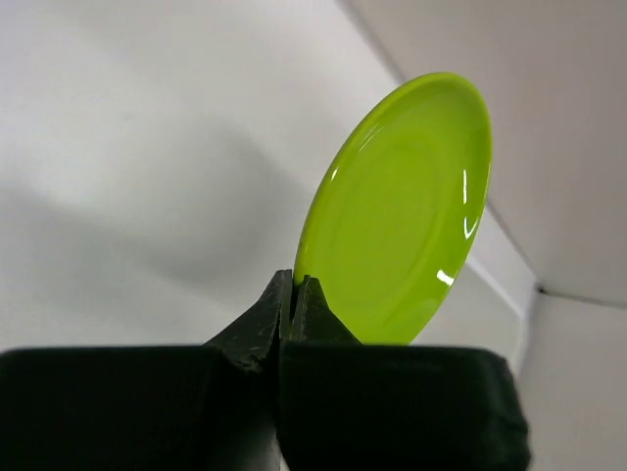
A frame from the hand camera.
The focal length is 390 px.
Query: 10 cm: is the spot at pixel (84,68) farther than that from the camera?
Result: Yes
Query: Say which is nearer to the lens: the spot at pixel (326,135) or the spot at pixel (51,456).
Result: spot at pixel (51,456)
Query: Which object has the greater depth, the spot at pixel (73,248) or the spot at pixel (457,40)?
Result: spot at pixel (457,40)
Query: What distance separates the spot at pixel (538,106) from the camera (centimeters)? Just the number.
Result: 48.9
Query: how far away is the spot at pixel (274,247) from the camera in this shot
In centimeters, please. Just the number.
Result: 43.8
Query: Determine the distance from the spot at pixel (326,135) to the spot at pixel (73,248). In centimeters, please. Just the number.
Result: 29.8
